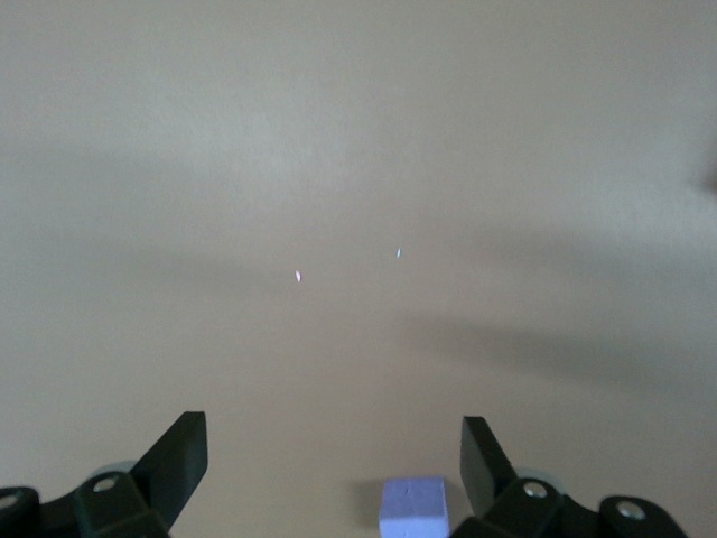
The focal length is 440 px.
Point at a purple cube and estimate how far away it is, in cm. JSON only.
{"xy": [413, 507], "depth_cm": 40.4}
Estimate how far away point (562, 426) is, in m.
0.418
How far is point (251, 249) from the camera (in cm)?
42.6
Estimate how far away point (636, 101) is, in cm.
36.0
